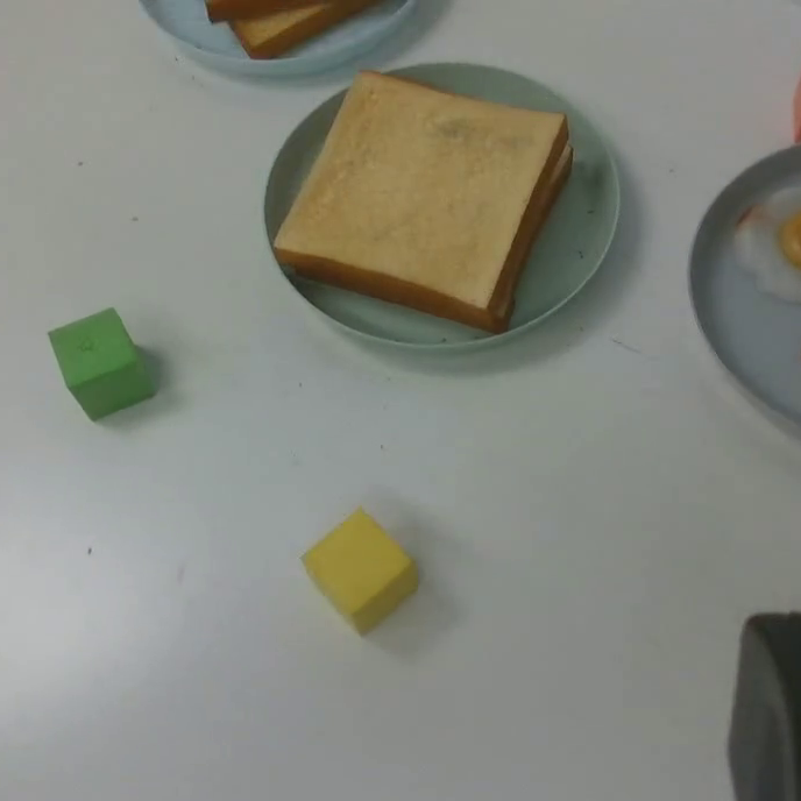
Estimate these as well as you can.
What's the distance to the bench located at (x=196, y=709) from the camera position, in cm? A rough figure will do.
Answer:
48
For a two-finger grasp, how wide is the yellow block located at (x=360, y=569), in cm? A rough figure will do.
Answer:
5
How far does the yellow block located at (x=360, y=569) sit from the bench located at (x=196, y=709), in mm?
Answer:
101
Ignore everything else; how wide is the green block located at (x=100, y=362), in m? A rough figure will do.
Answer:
0.04
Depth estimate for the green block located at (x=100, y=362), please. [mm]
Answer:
516
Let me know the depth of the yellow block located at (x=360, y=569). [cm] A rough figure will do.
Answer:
46
